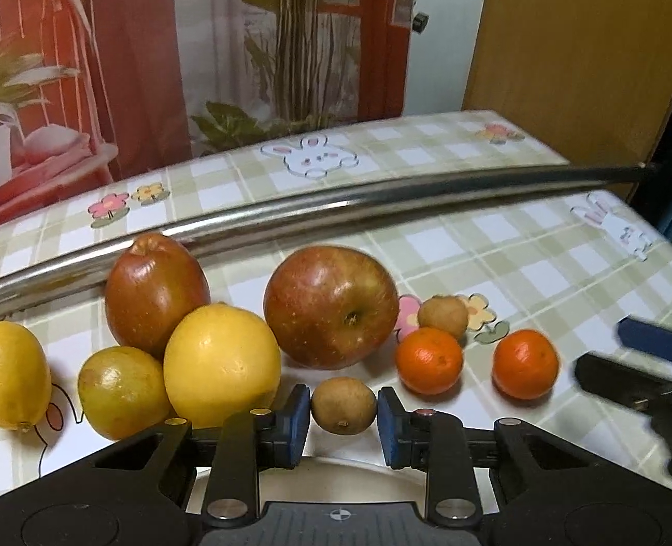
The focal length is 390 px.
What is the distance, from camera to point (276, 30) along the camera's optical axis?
46.5cm

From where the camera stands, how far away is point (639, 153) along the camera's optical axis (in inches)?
16.15

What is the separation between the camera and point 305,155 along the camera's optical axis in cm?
35.9

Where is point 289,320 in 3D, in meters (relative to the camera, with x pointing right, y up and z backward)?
(-0.020, -0.020, -0.165)

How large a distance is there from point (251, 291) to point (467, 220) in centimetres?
17.4

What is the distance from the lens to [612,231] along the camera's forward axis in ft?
0.998

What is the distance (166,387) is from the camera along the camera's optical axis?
0.148m

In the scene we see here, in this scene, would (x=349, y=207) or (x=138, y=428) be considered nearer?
(x=138, y=428)

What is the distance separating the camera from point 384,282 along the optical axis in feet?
0.571

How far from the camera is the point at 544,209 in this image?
0.315 metres

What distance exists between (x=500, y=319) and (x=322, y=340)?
0.121 metres

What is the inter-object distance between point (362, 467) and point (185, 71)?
0.515 metres

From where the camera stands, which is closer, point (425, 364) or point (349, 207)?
point (425, 364)

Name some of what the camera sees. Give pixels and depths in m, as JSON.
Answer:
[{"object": "small brown round fruit", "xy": [343, 405], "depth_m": 0.130}, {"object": "long metal rod", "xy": [297, 213], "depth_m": 0.252}, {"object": "greenish-yellow fruit", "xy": [123, 391], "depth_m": 0.140}]

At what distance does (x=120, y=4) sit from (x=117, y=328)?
425mm

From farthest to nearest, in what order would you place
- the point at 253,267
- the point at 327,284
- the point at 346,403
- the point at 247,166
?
the point at 247,166
the point at 253,267
the point at 327,284
the point at 346,403

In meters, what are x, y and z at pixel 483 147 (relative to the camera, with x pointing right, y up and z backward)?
(0.164, 0.143, -0.398)

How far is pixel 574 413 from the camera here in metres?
0.177
